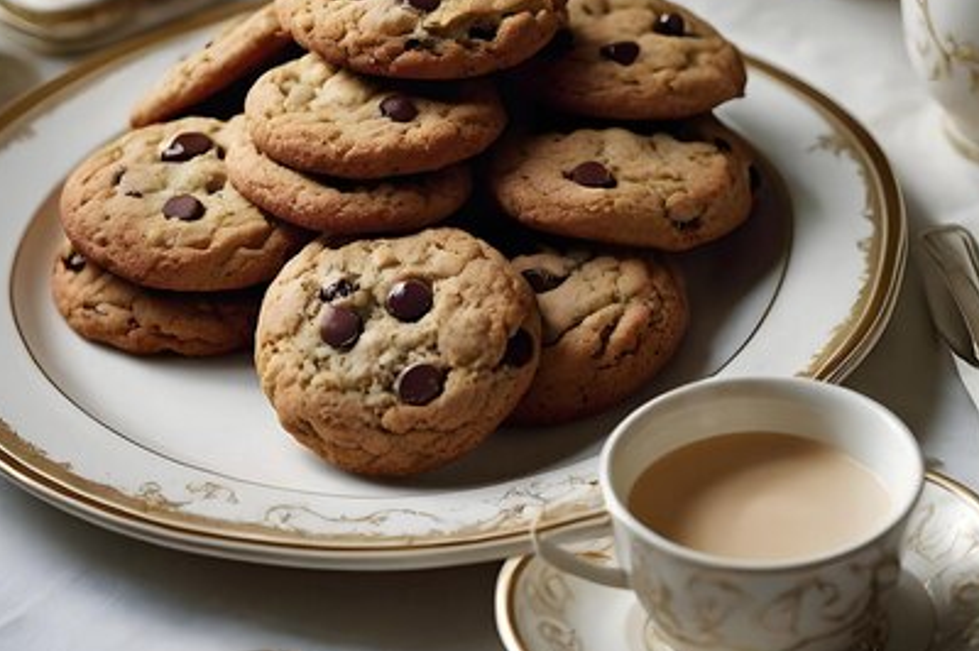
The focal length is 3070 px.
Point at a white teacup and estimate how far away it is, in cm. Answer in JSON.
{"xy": [755, 522], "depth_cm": 82.1}
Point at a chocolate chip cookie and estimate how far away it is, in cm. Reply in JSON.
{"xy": [431, 6], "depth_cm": 98.2}
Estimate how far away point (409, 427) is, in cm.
89.0
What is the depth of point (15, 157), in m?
1.060
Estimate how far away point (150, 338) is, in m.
0.965
